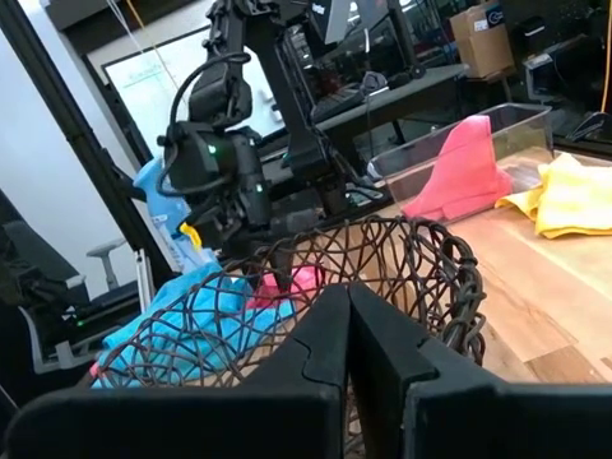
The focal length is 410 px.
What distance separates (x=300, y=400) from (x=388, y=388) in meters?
0.038

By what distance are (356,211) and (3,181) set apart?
2993 mm

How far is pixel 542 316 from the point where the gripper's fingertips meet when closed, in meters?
0.310

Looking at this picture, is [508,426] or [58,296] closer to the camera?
[508,426]

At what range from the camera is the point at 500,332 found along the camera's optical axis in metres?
0.353

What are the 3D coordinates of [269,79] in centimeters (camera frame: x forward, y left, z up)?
(69.9, 6.1, 25.3)

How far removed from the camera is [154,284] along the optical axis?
0.801 metres

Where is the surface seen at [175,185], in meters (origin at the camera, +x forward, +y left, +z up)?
(0.469, 0.148, 0.050)

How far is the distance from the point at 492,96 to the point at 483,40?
0.347m

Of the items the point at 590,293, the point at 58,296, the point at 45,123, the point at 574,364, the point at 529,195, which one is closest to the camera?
the point at 574,364

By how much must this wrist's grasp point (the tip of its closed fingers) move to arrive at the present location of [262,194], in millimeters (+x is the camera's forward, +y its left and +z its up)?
(416, 67, 63)

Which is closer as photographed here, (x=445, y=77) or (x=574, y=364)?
(x=574, y=364)

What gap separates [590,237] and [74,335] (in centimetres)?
92.0

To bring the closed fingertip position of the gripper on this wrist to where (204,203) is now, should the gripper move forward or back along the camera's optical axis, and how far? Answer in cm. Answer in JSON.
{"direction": "forward", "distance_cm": 37.7}

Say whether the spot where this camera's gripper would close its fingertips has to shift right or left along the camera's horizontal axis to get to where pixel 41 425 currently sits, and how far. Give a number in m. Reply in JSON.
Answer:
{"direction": "left", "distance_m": 0.034}

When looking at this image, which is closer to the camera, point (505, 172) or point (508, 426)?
point (508, 426)

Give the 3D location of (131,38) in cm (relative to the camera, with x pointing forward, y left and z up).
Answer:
(340.6, 143.8, 157.4)

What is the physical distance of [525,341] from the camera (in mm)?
332

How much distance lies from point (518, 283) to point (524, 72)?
239.1 cm

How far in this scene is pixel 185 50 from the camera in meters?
3.357

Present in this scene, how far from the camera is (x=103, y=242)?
2.885 meters

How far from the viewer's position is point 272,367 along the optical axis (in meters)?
0.063

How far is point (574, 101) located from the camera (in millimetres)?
3242

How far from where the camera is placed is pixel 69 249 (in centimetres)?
294.9

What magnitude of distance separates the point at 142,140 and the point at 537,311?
11.553ft

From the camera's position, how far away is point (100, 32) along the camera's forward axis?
11.263ft

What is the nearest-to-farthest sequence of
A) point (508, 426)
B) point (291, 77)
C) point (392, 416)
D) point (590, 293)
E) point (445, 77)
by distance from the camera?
point (508, 426), point (392, 416), point (590, 293), point (291, 77), point (445, 77)
